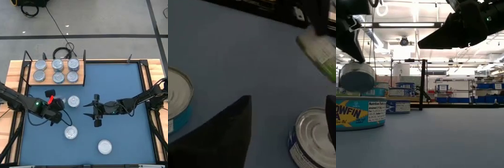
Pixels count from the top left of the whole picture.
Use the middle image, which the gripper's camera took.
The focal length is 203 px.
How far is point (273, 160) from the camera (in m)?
0.23
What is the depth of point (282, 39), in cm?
44.6
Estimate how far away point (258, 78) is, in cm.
33.0
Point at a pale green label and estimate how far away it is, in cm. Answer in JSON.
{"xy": [326, 58], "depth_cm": 23.5}
